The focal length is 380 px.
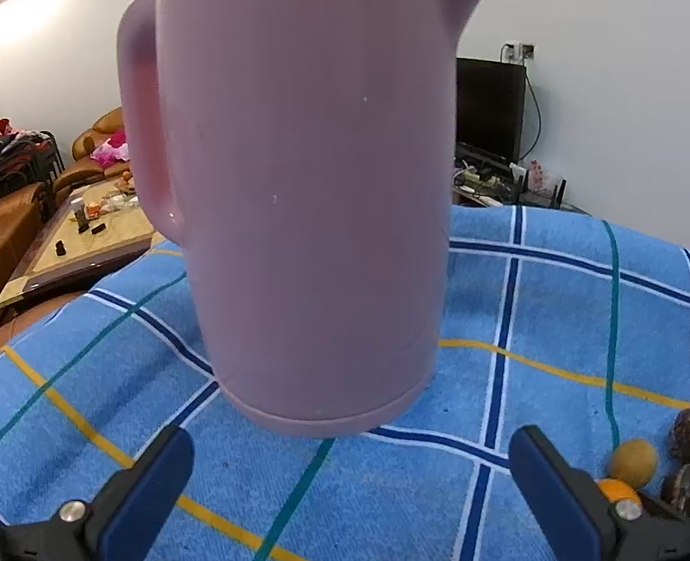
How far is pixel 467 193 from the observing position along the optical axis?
1.443 m

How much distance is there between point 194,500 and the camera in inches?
5.68

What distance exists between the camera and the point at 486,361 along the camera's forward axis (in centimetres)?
21.2

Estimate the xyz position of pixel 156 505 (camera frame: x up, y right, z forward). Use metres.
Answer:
(-0.056, -0.049, 0.076)

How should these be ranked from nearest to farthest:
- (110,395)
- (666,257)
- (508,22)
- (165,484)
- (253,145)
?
1. (165,484)
2. (253,145)
3. (110,395)
4. (666,257)
5. (508,22)

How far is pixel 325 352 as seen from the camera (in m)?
0.157

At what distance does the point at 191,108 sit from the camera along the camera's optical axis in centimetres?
11.4

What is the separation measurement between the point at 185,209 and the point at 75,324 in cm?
14.8

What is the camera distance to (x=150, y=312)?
226 mm

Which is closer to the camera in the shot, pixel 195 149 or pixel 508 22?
pixel 195 149

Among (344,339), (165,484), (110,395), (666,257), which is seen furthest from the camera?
(666,257)

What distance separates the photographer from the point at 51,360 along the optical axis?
180 mm

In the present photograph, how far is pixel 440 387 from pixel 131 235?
133.6 centimetres

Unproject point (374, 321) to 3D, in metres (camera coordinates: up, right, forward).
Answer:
(-0.017, 0.012, 0.156)

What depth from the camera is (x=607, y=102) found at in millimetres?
1092

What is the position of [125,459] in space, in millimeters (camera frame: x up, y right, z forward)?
(-88, -113, 155)

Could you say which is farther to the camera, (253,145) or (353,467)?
(353,467)

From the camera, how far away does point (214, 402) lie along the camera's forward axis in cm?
19.8

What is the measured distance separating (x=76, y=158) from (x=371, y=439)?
3824mm

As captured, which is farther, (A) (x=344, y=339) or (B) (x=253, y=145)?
(A) (x=344, y=339)

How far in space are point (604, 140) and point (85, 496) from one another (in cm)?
166.5

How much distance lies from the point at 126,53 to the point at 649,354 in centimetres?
36.6

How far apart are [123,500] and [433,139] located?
147 millimetres
